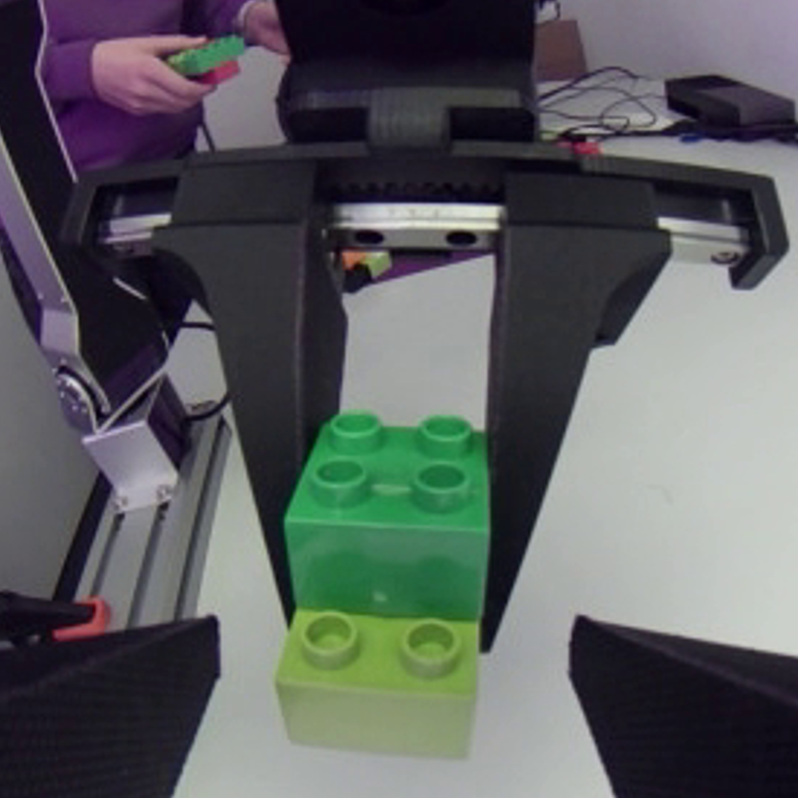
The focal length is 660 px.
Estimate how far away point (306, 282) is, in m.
0.113
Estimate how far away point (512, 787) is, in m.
0.285
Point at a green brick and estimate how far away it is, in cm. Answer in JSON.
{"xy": [375, 674], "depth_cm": 9.7}
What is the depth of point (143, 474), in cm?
46.1
